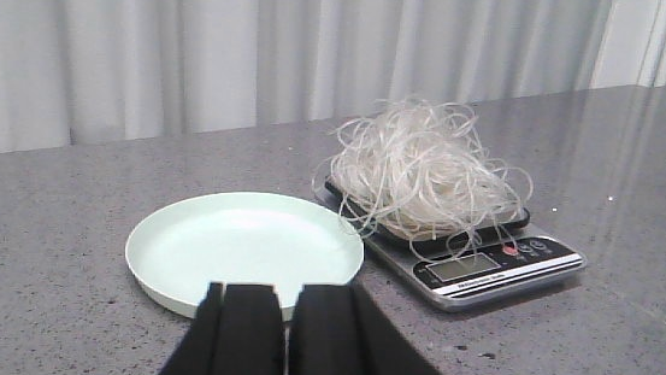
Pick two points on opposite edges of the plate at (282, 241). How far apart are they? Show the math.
Physical size ≈ 18.1 cm
Edge pixels: (125, 250), (361, 259)
Apparent size = √((361 - 125)² + (259 - 250)²) = 236 px
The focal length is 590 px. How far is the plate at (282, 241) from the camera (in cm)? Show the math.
Depth = focal length · physical size / apparent size = 590 · 18.1 / 236 = 45.2 cm
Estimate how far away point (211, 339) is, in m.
0.093
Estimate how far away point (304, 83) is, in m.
0.846
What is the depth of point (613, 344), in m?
0.399
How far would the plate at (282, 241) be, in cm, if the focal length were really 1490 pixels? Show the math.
Depth = focal length · physical size / apparent size = 1490 · 18.1 / 236 = 114.3 cm
